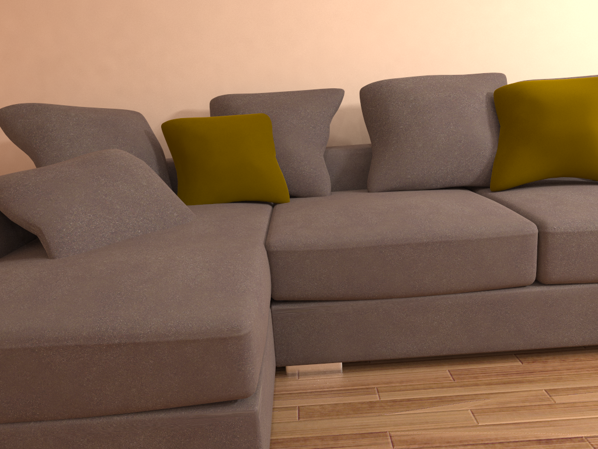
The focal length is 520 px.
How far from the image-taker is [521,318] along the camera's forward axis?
6.36 ft

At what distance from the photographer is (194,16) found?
304cm

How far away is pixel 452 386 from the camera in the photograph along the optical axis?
1.87m

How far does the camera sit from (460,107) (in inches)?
99.6

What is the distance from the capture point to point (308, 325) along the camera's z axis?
1.94m

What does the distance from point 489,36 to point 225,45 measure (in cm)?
157

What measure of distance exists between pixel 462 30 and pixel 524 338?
1930 mm

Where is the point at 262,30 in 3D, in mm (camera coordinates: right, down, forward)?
(-216, -1147, 3058)

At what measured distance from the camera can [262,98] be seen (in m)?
2.81

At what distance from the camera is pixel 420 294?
1911mm

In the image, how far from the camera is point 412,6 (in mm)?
3032

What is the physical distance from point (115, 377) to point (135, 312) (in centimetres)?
16

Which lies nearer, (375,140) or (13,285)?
(13,285)

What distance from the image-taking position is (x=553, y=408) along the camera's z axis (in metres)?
1.70

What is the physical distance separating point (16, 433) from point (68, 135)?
1436 mm

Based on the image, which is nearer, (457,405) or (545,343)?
(457,405)

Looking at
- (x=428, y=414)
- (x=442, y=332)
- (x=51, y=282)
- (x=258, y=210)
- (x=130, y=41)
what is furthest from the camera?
(x=130, y=41)

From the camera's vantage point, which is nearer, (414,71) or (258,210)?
(258,210)

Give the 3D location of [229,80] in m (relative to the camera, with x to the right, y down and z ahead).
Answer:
(-0.42, -0.87, 3.13)

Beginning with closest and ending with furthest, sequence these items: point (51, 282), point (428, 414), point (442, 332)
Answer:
point (51, 282)
point (428, 414)
point (442, 332)

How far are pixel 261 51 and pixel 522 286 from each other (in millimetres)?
2010

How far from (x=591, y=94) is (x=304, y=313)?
1.60 m

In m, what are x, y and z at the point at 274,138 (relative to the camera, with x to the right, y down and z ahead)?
(-0.13, -0.44, 2.65)
